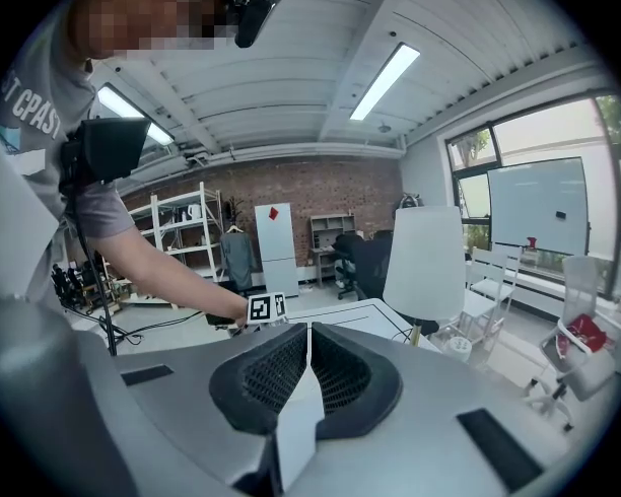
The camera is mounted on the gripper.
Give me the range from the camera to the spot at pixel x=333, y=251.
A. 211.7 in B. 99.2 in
B. 99.2 in
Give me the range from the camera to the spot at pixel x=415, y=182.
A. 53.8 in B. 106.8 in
B. 106.8 in
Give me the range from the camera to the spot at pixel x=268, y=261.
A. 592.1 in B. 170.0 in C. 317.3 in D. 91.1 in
D. 91.1 in
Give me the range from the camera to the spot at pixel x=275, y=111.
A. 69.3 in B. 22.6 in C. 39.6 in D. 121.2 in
A. 69.3 in
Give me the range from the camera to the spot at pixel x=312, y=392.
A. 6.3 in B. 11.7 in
B. 11.7 in
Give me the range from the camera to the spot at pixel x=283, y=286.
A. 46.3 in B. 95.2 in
B. 95.2 in
